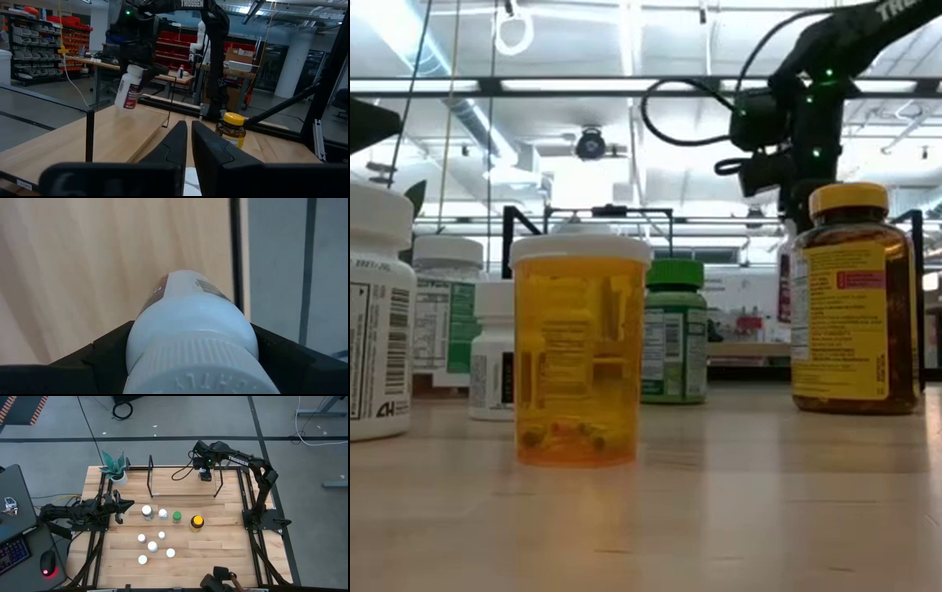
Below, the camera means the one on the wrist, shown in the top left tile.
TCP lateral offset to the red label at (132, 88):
left by 14 cm
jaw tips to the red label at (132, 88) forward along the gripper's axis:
40 cm
